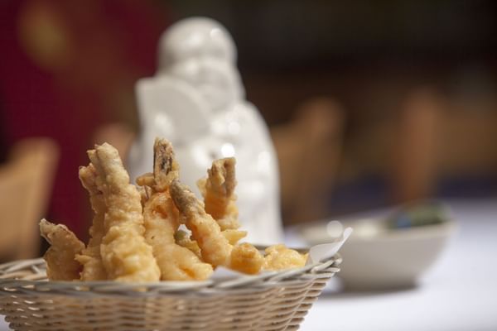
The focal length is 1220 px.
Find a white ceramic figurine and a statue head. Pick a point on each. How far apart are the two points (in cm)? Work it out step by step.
White ceramic figurine: at (209, 122), depth ≈ 114.1 cm
Statue head: at (202, 59), depth ≈ 115.8 cm
Offset across the image ≈ 6.0 cm
Depth offset = 115.8 - 114.1 = 1.7 cm
Distance = √(offset across the image² + depth offset²) = √(6.0² + 1.7²) = 6.2 cm
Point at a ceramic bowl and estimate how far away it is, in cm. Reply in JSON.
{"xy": [386, 251], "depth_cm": 106.9}
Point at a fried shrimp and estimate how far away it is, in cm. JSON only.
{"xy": [169, 223], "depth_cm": 79.7}
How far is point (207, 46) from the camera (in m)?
1.160
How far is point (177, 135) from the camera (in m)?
1.125
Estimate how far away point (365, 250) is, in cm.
107.2
